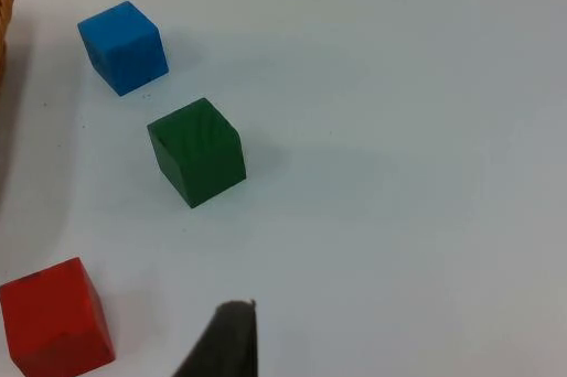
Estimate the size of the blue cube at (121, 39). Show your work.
Actual span ~ 6.7 cm
Edge pixels: (108, 10), (142, 84)
Apparent span = sqrt((142 - 108)**2 + (84 - 10)**2) = 81 px
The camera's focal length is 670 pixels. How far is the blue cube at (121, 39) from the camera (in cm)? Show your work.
Distance from the camera = focal length * actual span / apparent span = 670 * 6.7 / 81 = 55.4 cm
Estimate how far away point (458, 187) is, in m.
0.494
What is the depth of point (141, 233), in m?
0.482
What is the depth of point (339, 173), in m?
0.508
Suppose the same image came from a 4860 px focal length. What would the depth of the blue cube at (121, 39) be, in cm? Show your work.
Distance from the camera = focal length * actual span / apparent span = 4860 * 6.7 / 81 = 402.0 cm
